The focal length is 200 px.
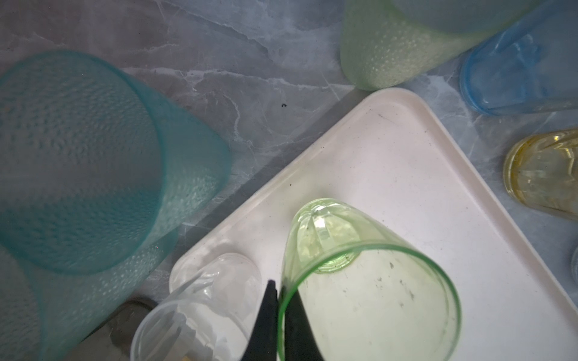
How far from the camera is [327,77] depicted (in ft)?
0.581

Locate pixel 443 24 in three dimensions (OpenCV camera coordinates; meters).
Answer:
(0.063, -0.055, 0.079)

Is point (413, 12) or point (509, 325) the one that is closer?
point (413, 12)

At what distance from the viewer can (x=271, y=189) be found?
0.597ft

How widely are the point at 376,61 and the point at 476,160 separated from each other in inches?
5.33

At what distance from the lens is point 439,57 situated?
3.85 inches

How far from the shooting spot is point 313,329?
11.4cm

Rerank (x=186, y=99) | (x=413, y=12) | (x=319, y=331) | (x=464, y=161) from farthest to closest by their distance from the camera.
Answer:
(x=186, y=99) > (x=464, y=161) > (x=319, y=331) > (x=413, y=12)

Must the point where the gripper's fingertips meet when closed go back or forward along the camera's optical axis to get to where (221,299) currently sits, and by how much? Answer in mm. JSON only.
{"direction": "forward", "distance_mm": 23}

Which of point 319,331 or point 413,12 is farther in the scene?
point 319,331

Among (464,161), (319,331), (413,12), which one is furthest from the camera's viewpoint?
(464,161)

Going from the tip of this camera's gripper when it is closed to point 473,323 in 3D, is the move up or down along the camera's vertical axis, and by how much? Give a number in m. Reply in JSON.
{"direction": "down", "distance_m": 0.071}

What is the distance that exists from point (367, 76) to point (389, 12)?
63 mm

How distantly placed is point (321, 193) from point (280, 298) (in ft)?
0.361

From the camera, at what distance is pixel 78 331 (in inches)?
3.88

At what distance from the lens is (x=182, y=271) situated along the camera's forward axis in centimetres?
18.6

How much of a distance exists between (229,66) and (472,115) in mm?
213

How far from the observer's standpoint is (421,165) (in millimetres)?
173

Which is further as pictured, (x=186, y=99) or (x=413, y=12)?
(x=186, y=99)

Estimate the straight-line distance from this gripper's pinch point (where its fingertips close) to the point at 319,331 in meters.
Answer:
0.043

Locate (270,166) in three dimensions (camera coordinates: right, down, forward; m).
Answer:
(-0.011, -0.009, 0.186)

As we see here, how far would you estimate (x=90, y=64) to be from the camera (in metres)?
0.073

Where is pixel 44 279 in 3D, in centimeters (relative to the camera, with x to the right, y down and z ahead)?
(-9.6, 3.9, 8.2)

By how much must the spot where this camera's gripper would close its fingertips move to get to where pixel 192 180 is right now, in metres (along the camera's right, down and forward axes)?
(-0.042, -0.049, 0.002)

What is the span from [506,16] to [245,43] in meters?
0.166

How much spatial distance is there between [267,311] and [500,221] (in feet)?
0.685

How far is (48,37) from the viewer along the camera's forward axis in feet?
0.632
